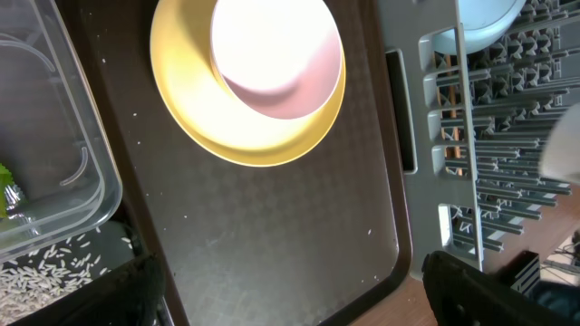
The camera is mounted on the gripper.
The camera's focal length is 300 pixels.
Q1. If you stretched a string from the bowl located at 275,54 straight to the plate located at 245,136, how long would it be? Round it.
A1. around 9 cm

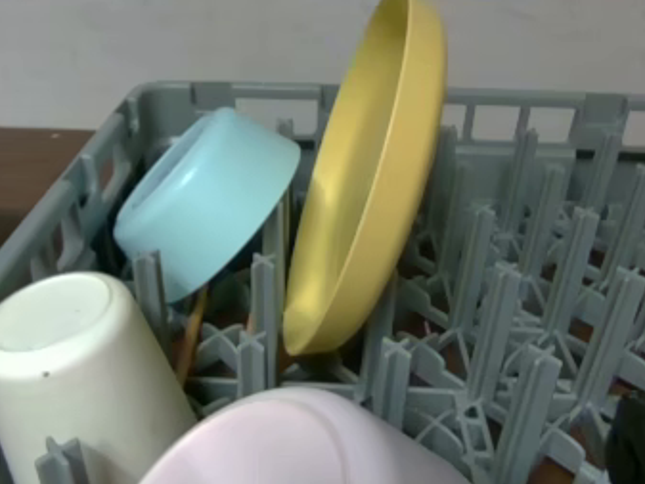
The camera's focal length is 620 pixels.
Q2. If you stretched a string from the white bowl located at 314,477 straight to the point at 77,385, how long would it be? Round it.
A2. around 9 cm

